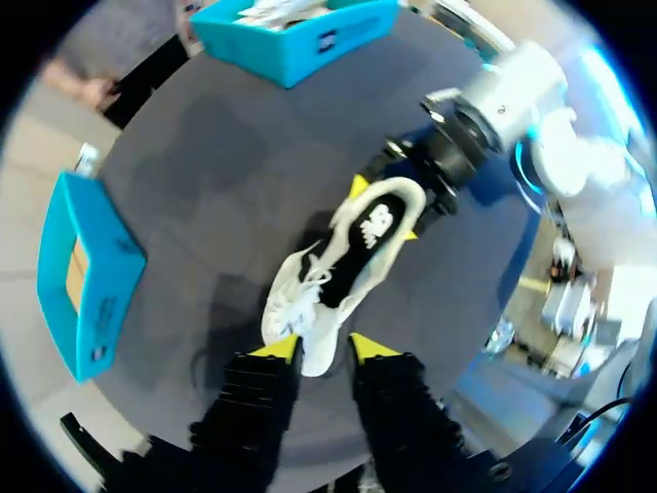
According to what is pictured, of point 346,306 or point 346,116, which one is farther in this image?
point 346,116

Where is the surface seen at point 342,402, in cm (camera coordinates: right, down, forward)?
(2.9, 27.6, 33.0)

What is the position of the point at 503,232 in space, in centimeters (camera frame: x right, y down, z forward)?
(38.2, -4.1, 35.2)

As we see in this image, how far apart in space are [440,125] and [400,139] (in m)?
0.161

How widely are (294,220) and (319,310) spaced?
0.475 ft

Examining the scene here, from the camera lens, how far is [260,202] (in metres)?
0.319

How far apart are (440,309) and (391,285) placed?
0.371 ft

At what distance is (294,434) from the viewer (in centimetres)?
32.3

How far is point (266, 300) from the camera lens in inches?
12.61

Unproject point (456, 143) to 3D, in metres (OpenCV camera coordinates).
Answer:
(0.139, -0.116, 0.182)

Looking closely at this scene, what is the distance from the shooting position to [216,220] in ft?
1.029

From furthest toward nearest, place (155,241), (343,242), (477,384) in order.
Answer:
(477,384) → (155,241) → (343,242)

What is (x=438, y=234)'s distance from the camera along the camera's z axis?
34.0 cm

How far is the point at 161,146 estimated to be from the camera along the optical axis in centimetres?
30.2

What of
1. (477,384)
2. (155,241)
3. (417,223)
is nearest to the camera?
(417,223)

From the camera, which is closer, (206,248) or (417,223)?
(417,223)

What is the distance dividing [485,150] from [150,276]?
21.71 inches

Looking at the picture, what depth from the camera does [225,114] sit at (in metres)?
0.312

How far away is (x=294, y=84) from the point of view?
12.42 inches

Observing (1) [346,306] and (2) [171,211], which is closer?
(1) [346,306]

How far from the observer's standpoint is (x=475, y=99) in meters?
0.154

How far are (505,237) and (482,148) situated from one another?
11.13 inches

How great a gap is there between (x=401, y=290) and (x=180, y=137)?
49.5cm
